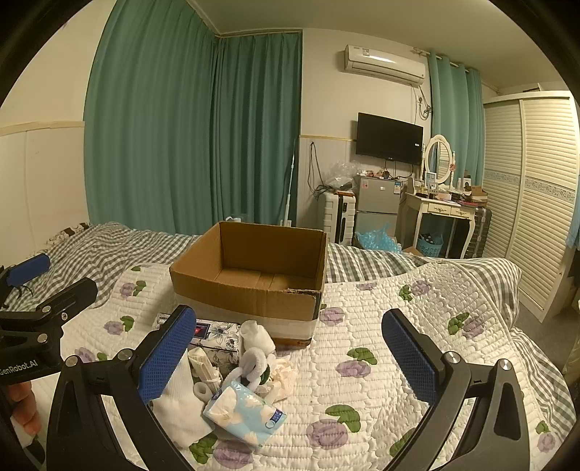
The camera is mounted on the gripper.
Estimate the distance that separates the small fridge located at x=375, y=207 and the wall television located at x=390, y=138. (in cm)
77.0 centimeters
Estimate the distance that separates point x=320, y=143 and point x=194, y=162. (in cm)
121.3 centimeters
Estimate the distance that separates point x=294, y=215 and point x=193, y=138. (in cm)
125.8 centimeters
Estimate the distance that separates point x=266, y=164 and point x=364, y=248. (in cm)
128.3 centimeters
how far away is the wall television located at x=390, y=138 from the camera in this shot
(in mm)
1876 millimeters
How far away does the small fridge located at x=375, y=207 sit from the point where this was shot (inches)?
71.5 inches
